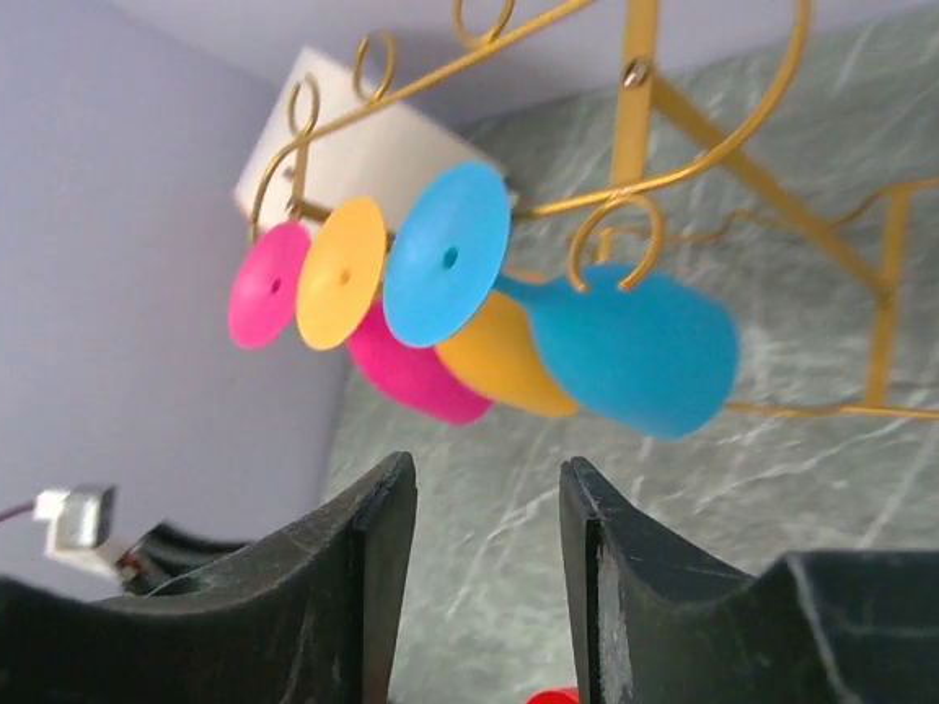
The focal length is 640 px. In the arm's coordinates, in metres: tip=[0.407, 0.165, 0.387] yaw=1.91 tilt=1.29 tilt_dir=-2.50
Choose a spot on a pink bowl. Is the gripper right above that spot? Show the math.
Pink bowl: pixel (411, 375)
Going straight down, the gripper lands at: (925, 529)
Offset right in the image ≈ -0.216 m
Offset up in the image ≈ 0.093 m
Image right, in the arm's axes = (cos(yaw), sin(yaw)) = (cos(1.91), sin(1.91)) = (-0.333, 0.943)
Image up, in the arm's axes = (-sin(yaw), cos(yaw)) = (-0.943, -0.333)
Move = offset right · image right + offset up · image up = -0.216 · (-0.333, 0.943) + 0.093 · (-0.943, -0.333) = (-0.016, -0.235) m
Goal = tip + move = (0.407, 0.165) + (-0.016, -0.235) = (0.391, -0.070) m
Length of the move = √((-0.016)² + (-0.235)²) = 0.236 m
Lined up (within 0.02 m)? 0.236 ≥ 0.02, so no
